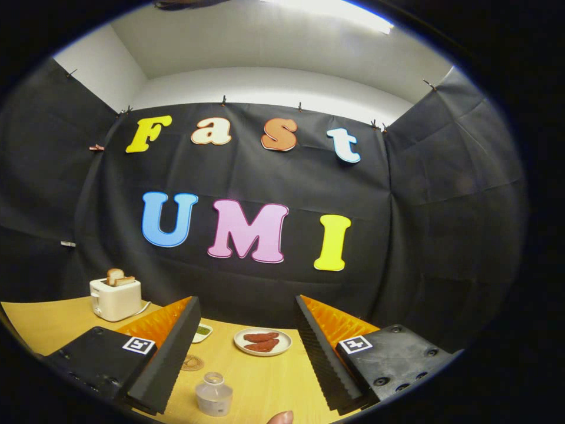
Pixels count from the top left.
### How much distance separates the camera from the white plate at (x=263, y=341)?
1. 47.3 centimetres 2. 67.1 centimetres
1

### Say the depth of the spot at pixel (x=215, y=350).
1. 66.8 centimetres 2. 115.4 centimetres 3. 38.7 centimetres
3

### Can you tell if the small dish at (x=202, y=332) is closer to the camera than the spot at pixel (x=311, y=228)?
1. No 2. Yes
2

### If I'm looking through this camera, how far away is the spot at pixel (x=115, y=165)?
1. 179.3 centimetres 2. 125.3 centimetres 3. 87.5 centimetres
3

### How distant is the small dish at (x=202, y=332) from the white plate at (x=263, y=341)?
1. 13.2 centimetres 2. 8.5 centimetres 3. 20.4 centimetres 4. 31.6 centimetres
3

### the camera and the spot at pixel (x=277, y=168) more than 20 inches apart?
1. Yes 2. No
1

